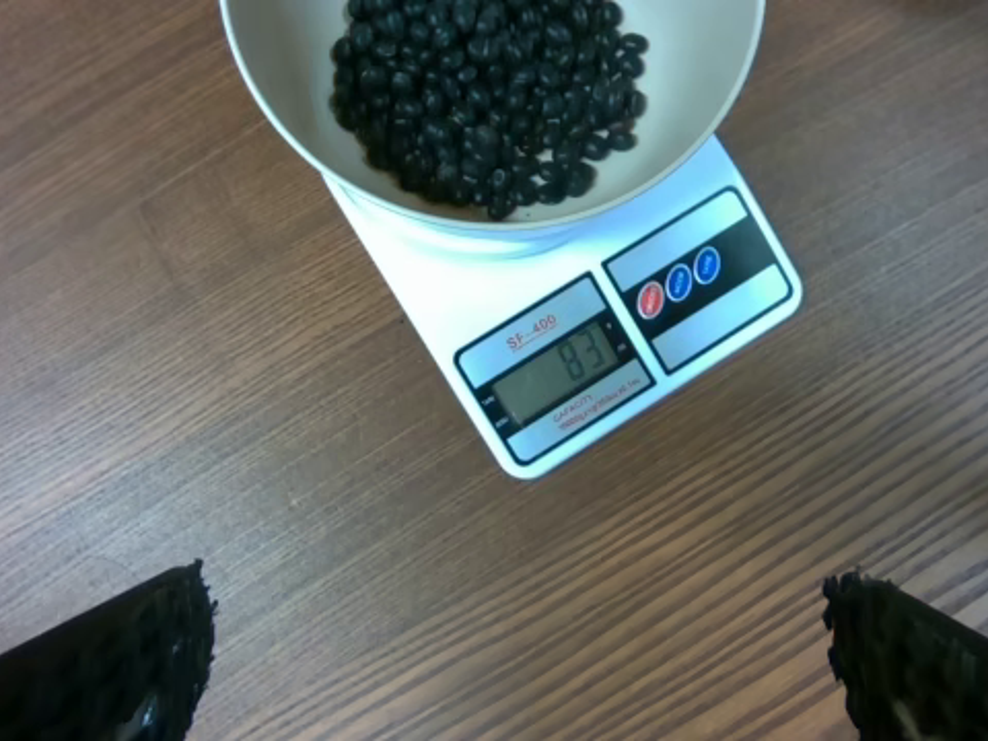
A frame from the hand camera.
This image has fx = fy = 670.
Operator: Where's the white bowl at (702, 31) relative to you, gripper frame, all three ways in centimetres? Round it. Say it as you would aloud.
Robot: Right: six centimetres, up: eight centimetres, forward: twenty centimetres.
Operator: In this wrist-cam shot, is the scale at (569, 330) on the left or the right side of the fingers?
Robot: Right.
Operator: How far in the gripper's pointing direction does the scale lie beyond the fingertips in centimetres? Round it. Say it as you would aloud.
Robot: Nineteen centimetres.
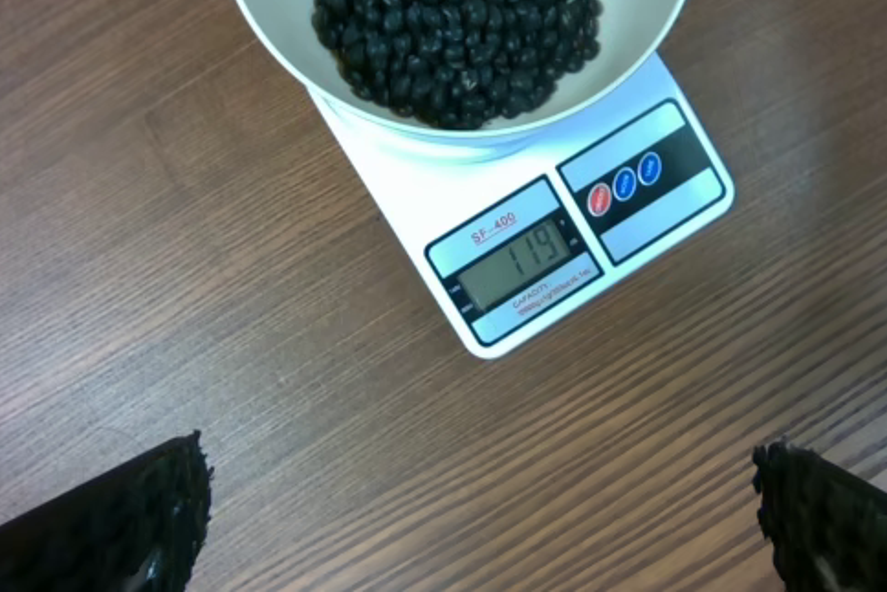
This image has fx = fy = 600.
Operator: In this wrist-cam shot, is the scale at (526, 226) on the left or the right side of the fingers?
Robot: Right.
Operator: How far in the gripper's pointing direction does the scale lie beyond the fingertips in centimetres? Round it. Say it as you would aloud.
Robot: Nineteen centimetres.
